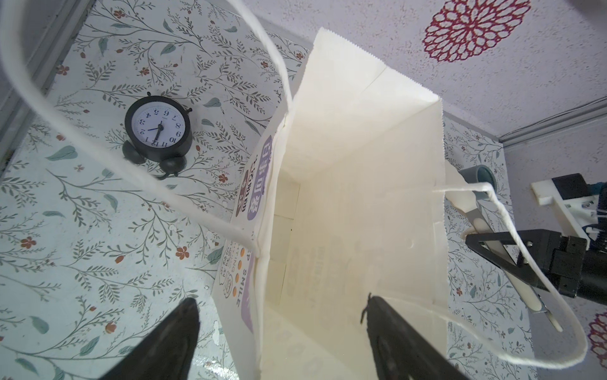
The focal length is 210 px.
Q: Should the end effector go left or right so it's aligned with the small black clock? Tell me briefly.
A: Left!
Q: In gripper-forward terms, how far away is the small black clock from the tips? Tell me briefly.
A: Close to 271 mm.
